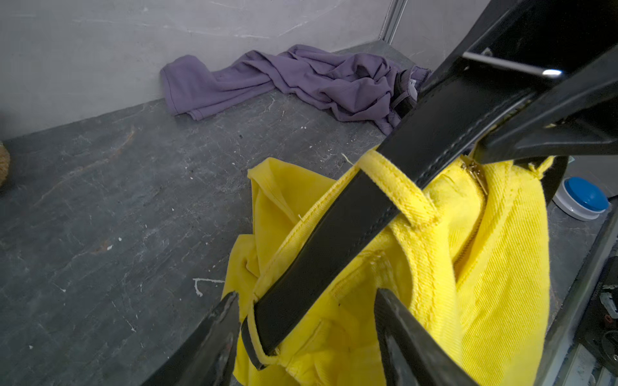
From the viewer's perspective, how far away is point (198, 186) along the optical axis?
0.362m

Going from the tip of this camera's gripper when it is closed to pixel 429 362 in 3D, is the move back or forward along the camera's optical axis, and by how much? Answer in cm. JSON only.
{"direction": "back", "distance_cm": 3.1}

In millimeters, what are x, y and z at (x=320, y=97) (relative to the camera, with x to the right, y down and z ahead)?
(27, -187, 499)

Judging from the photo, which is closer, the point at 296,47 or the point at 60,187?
the point at 60,187

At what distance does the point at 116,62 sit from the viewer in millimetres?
393

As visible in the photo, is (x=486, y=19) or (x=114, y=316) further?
(x=114, y=316)

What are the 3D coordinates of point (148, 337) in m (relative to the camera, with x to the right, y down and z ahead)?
(-0.187, 0.168, 0.252)

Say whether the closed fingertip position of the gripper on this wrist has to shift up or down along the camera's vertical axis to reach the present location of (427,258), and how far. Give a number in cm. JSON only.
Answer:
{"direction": "up", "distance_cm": 1.9}

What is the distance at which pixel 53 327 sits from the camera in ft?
0.812

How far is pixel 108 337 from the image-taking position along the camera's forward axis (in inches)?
9.78

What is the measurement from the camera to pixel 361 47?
0.704 metres

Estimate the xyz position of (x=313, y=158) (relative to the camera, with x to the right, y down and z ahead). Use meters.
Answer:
(0.010, -0.047, 0.424)

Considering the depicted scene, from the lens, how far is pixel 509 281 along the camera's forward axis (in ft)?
0.460

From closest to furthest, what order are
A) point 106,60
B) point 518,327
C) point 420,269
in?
point 420,269, point 518,327, point 106,60

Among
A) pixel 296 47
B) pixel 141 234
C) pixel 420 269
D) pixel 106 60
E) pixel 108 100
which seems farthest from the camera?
pixel 296 47

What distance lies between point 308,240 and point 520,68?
0.422ft

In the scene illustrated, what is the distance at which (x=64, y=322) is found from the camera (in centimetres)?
25.1

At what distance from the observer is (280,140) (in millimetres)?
437

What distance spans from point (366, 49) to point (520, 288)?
736mm

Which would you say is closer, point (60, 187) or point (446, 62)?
point (446, 62)

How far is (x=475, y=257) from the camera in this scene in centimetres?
13.3

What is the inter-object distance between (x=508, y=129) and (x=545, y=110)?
0.044 feet

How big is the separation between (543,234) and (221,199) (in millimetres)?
363

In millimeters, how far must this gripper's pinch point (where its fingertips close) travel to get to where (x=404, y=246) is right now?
50

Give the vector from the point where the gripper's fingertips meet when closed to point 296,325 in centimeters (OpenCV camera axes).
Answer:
(-0.8, 3.3, 4.1)

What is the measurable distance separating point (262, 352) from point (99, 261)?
28.0cm

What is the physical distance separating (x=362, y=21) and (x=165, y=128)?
2.077ft
